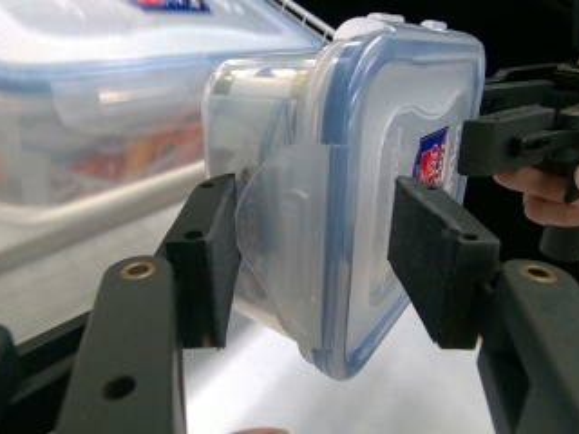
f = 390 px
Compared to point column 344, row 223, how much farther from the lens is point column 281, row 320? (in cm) 2.9
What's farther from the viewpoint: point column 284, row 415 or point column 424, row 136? point column 284, row 415
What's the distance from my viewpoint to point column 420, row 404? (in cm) 39.9
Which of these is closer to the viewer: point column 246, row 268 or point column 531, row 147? point column 246, row 268
